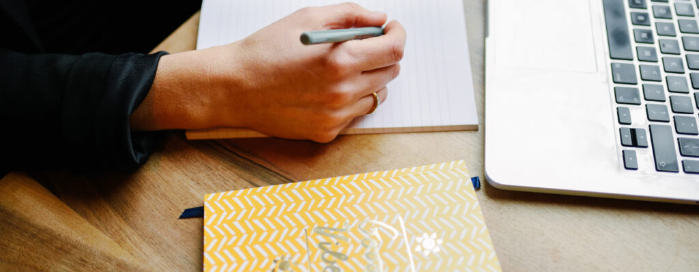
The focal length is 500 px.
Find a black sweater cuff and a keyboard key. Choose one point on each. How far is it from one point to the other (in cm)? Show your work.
Black sweater cuff: pixel (108, 108), depth ≈ 43.2 cm
Keyboard key: pixel (664, 148), depth ≈ 43.3 cm
Difference across the image ≈ 47.9 cm
Depth difference = 43.3 − 43.2 = 0.1 cm
Total distance = √(difference across the image² + depth difference²) = √(47.9² + 0.1²) = 47.9 cm
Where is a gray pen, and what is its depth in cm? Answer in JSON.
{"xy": [340, 35], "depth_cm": 43.0}
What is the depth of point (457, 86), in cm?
49.1
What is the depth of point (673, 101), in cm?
45.5
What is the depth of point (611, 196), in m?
0.43
